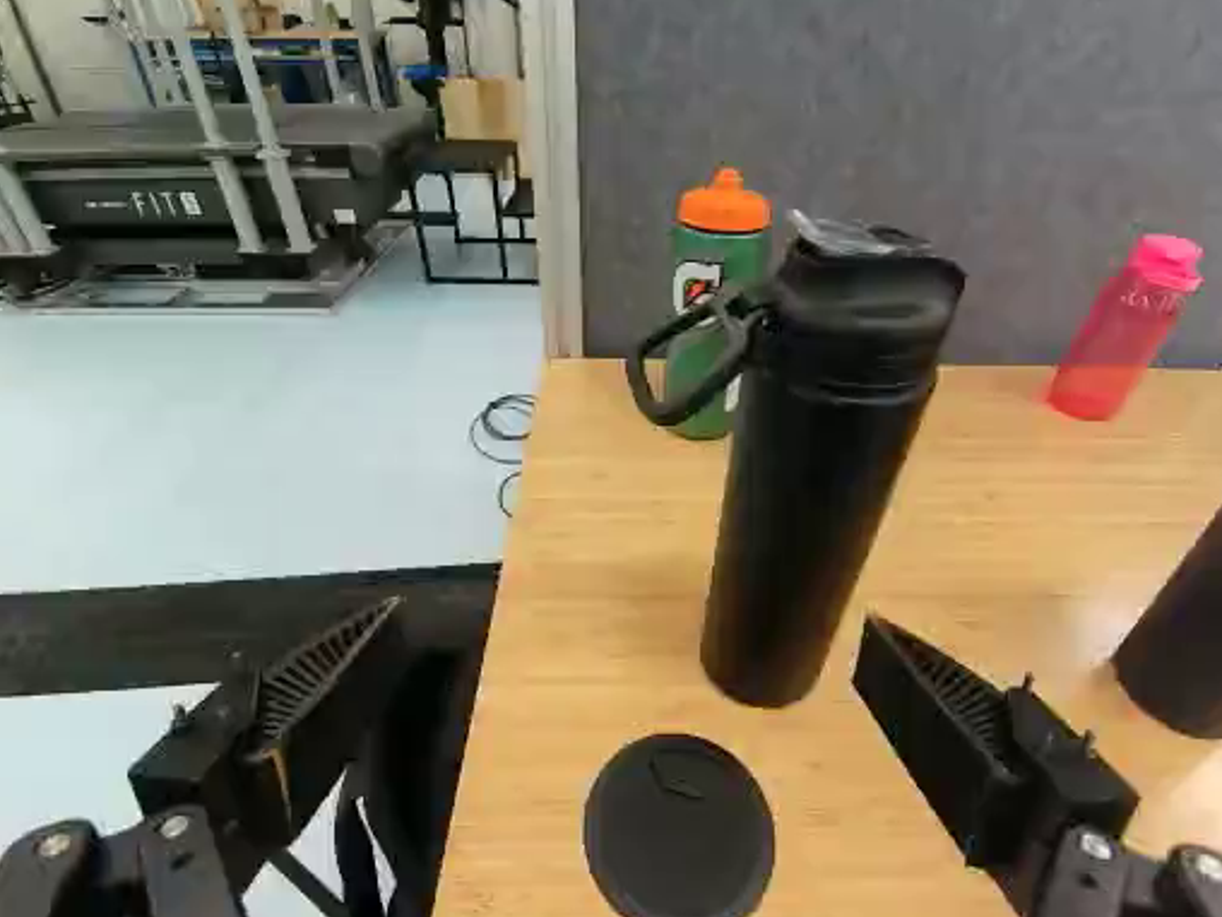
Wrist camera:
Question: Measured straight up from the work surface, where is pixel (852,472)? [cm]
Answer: 17.2

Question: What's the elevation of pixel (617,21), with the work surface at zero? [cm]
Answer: 29.5

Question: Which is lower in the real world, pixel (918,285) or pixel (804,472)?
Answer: pixel (804,472)

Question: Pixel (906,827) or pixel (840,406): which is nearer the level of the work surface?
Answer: pixel (906,827)

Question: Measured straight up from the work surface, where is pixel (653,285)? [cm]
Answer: 7.3

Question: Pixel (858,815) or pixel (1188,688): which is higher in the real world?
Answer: pixel (1188,688)

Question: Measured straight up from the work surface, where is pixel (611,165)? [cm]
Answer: 18.6

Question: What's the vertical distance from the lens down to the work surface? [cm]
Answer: 30.5

